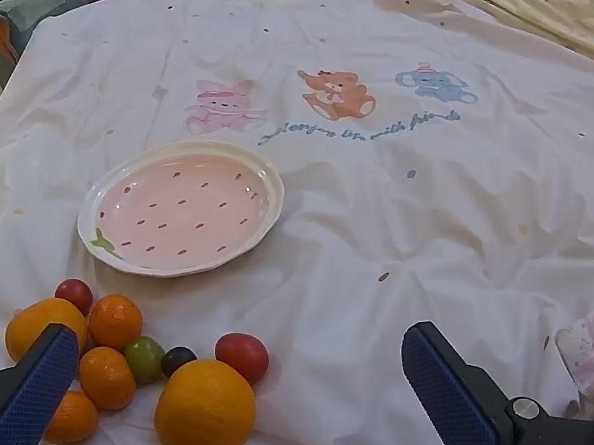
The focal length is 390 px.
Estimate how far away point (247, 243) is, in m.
0.32
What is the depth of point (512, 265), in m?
0.28
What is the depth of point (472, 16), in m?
0.68
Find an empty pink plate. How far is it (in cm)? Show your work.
Position in the image: (103, 199)
Endpoints: (77, 226), (284, 192)
Span in pixels = sqrt((284 - 77)^2 + (226 - 192)^2) = 210 px
Physical span ≈ 19.7 cm
Distance = focal length * physical span / span in pixels = 390 * 19.7 / 210 = 36.6 cm
